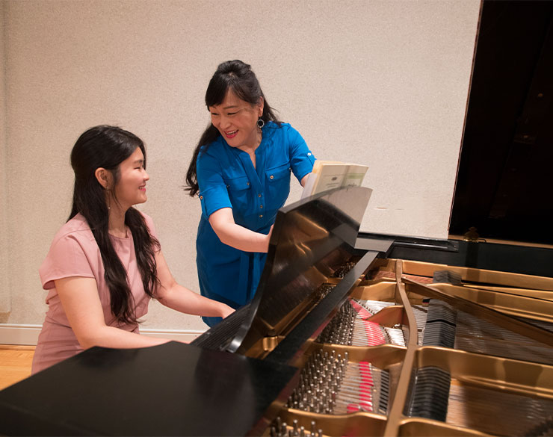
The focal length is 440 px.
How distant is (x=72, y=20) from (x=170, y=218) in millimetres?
1505

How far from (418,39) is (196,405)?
2805 mm

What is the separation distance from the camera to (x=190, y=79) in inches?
120

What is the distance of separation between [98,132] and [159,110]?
1730 millimetres

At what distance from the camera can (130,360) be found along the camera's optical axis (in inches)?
31.1

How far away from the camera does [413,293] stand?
1667mm

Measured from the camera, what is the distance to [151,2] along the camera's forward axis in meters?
2.95

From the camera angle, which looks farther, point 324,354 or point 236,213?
point 236,213

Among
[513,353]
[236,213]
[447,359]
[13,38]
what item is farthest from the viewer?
[13,38]

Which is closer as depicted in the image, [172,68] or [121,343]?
[121,343]

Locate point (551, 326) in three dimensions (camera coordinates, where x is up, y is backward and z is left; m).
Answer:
(-0.38, -1.51, -0.95)

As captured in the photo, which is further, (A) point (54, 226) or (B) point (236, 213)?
(A) point (54, 226)

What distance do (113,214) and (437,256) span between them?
1375mm

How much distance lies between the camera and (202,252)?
6.88 ft

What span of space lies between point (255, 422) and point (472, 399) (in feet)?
2.45

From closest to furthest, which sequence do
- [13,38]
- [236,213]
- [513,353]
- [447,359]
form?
[447,359]
[513,353]
[236,213]
[13,38]

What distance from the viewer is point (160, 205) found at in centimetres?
320

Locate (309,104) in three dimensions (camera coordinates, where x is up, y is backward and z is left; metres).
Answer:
(0.78, -3.01, -0.23)

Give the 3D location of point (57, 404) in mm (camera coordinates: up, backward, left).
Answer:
(-274, -643, 322)

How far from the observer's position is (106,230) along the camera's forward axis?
1.44 meters

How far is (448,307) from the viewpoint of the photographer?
1578 mm

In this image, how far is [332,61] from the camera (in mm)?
2939

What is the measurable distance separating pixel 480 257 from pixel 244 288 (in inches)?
42.3
